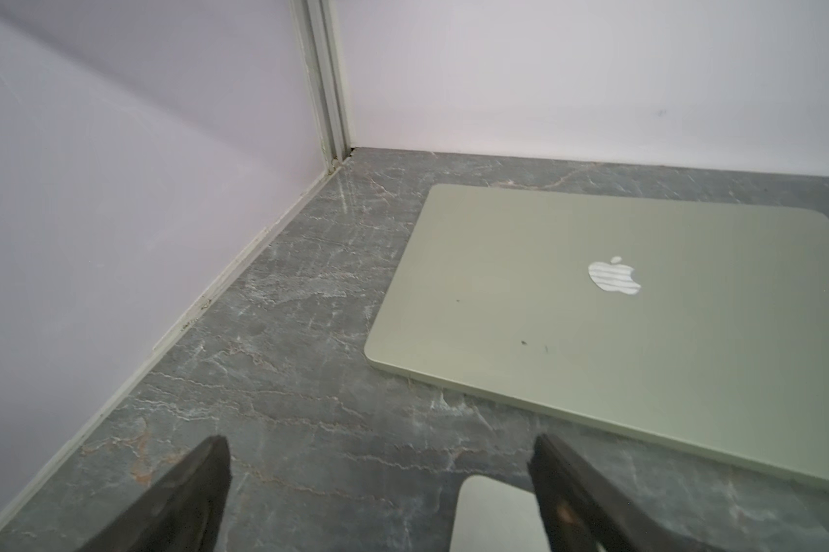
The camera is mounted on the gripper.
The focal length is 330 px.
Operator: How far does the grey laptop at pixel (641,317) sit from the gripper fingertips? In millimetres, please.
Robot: roughly 203 mm
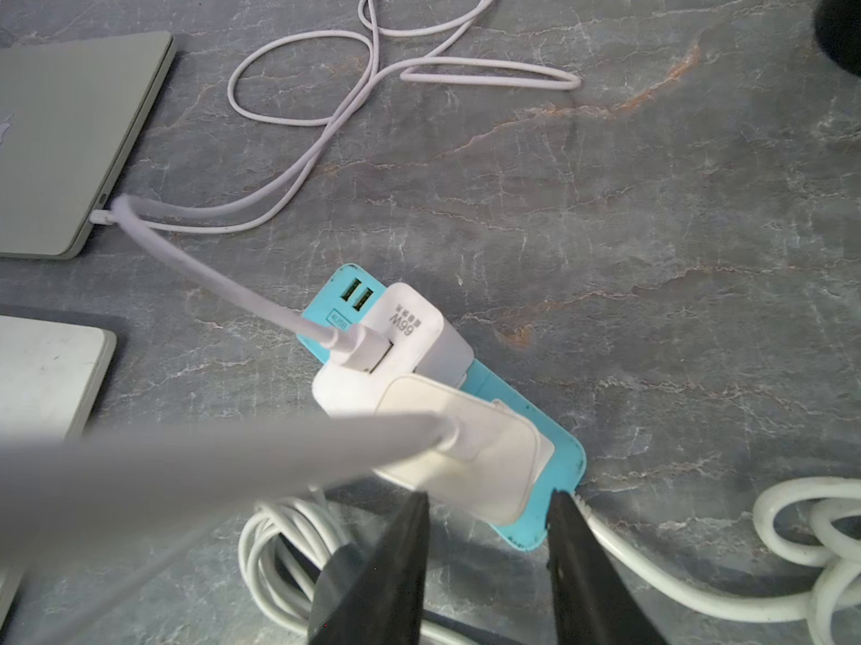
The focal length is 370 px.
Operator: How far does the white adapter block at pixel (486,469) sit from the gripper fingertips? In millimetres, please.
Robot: roughly 13 mm
